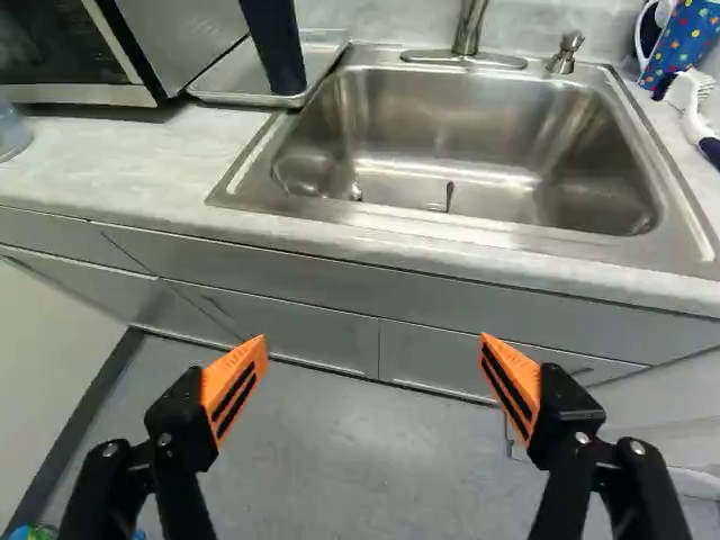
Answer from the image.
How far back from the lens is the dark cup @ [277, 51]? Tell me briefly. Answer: About 44.3 centimeters from the camera.
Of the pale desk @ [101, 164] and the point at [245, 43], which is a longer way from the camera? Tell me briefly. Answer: The point at [245, 43] is the farther one.
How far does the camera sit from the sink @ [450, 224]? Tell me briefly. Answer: I'd estimate 32.1 centimeters.
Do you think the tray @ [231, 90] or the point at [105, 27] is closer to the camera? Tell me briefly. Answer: The closer one is the point at [105, 27].
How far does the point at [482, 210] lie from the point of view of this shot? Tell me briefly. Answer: 62.6 centimeters, roughly.
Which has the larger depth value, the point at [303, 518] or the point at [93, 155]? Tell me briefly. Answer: Farther: the point at [303, 518]
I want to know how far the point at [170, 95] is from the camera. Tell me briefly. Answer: I'd say 44.7 centimeters.
